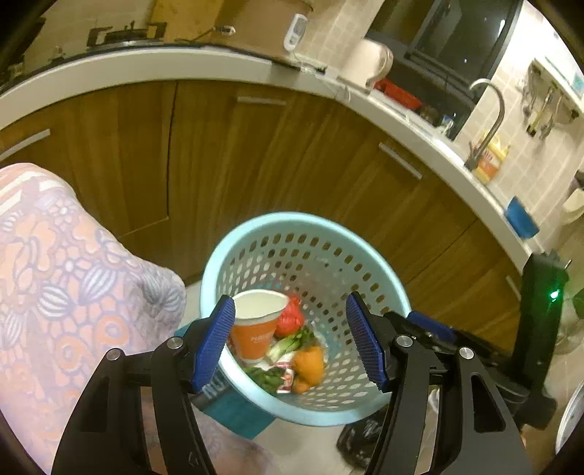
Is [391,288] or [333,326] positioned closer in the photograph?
[391,288]

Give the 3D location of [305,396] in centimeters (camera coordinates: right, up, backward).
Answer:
(2.0, -23.6, -28.4)

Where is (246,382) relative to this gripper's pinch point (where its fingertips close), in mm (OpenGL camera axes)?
(-37, -79, -23)

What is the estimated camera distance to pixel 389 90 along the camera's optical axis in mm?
852

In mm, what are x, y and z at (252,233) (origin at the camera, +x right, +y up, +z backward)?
(-48, 11, -271)

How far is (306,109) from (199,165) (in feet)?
1.05

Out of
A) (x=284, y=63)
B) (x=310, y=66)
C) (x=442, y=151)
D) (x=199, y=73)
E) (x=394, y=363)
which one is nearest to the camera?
(x=394, y=363)

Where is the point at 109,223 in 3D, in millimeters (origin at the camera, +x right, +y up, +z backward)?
(-388, 40, -359)

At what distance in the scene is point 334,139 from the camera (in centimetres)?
61.3

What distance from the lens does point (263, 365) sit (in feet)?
1.05

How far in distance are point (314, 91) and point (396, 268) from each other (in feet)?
1.79

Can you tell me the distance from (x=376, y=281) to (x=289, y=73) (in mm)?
444

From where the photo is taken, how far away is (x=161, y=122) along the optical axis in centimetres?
30.6

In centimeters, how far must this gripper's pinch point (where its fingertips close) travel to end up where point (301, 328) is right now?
30.2

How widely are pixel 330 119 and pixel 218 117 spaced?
352 millimetres

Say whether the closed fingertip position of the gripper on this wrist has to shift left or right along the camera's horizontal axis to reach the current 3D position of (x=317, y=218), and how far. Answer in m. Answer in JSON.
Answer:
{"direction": "right", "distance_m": 0.037}

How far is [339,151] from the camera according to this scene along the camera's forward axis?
0.62m

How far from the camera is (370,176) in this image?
581 millimetres

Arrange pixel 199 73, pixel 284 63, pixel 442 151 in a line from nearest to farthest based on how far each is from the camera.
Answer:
pixel 199 73 < pixel 284 63 < pixel 442 151

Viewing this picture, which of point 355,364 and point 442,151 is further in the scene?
point 442,151

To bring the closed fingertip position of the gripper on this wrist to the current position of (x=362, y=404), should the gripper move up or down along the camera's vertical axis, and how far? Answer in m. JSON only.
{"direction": "down", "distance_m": 0.124}

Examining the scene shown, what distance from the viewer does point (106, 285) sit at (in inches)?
4.35

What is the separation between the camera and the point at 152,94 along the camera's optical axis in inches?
9.86

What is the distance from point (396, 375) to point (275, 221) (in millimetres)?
248

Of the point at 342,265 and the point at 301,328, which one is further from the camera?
the point at 301,328

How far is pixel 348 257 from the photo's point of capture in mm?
345

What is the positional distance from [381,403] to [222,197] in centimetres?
58.3
